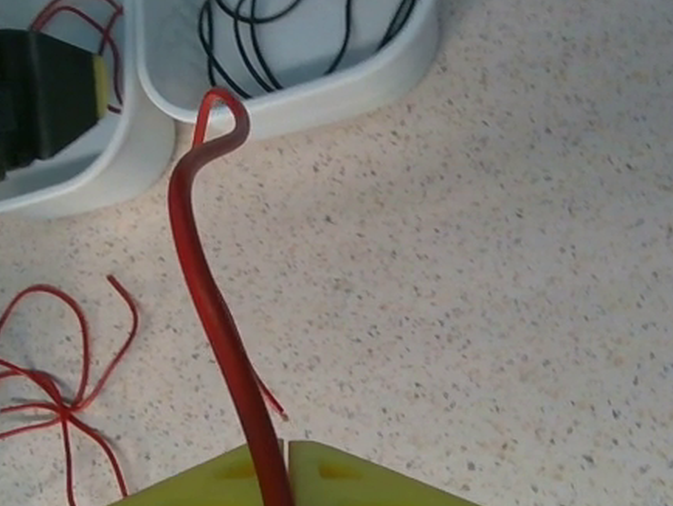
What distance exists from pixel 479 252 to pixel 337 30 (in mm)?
155

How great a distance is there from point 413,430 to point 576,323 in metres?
0.092

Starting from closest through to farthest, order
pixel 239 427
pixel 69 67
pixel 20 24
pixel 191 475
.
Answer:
pixel 191 475
pixel 69 67
pixel 239 427
pixel 20 24

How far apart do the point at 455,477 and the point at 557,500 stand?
4.4 centimetres

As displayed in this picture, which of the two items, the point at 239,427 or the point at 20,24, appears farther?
the point at 20,24

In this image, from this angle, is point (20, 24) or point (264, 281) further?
point (20, 24)

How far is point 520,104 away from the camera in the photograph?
31.7cm

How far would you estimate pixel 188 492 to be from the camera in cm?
7.3

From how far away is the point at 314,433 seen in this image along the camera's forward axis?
1.044ft

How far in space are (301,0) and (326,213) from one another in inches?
5.33

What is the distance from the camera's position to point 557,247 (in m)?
0.299

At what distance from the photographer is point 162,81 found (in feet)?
1.068

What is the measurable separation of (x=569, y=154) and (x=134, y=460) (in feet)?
0.954

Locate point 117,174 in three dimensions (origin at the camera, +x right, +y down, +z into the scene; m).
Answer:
(-0.125, -0.045, 0.335)

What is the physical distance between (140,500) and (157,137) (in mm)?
309

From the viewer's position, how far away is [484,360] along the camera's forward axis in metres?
0.299

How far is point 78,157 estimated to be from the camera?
0.404 m

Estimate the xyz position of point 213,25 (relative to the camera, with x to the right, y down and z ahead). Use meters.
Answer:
(-0.080, -0.147, 0.385)

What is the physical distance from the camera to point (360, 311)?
0.323 meters

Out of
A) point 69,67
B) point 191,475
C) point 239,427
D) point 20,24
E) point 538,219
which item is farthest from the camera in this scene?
point 20,24

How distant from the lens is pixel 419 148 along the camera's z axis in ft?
1.082

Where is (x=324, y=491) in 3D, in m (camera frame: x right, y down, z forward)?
(-0.001, 0.029, 0.074)

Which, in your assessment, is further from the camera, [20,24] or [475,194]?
[20,24]
